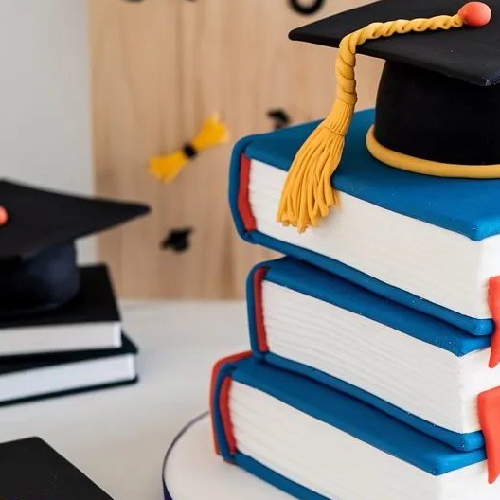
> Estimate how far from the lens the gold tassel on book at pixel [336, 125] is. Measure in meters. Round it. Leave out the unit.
1.21
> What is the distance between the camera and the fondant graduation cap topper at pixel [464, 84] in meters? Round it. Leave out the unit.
1.19
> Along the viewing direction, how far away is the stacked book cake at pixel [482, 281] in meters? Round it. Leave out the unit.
1.15
